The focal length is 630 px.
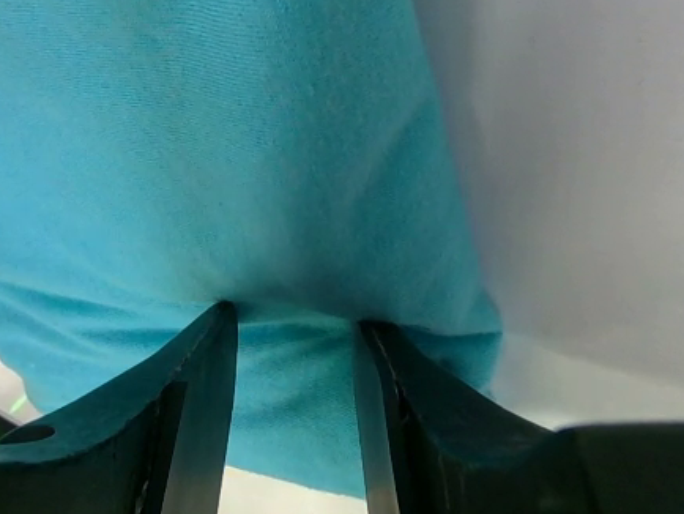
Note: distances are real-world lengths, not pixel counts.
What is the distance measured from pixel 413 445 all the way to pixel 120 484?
3.0 cm

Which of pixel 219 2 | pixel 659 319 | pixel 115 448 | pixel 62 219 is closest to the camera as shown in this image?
pixel 115 448

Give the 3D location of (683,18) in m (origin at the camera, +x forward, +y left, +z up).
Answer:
(0.081, -0.044, 0.031)

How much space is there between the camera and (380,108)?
0.102 meters

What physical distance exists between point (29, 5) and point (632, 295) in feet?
0.402

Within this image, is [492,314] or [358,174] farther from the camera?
[492,314]

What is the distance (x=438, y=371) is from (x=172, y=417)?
4.1 cm

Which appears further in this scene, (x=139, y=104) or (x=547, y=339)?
(x=547, y=339)

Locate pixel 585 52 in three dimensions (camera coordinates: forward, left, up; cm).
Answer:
(8.9, -3.5, 2.9)

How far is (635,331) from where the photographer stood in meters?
0.122

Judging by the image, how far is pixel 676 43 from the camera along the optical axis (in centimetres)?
8.3

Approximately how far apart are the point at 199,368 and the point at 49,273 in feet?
0.300

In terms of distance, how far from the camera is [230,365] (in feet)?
0.435

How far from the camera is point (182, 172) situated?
12.1 cm

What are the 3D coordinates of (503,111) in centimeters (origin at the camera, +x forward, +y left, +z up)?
(10.1, -2.6, 2.4)

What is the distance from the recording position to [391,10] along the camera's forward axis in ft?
0.305

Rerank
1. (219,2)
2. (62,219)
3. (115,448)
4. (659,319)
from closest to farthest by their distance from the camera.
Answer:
(115,448) → (219,2) → (659,319) → (62,219)

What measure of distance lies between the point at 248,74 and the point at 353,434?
100 millimetres

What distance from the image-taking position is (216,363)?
0.381ft

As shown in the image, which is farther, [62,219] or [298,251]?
[62,219]

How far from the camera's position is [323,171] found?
4.30 inches

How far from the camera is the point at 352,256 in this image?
121 mm
